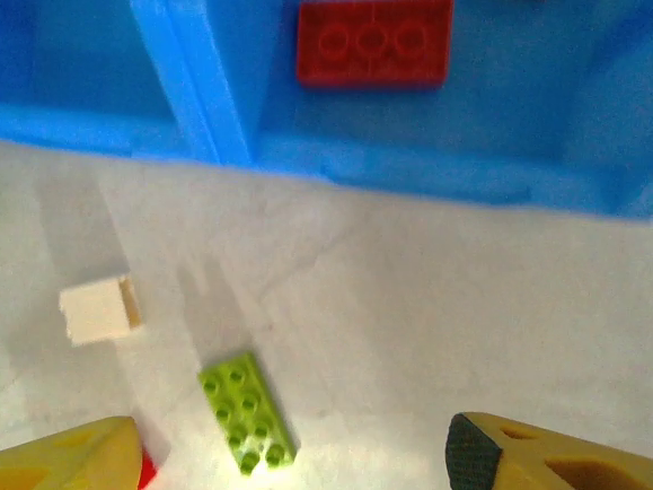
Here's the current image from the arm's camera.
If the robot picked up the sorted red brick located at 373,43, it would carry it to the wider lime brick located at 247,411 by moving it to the left in the frame.
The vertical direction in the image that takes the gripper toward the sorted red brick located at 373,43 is up.
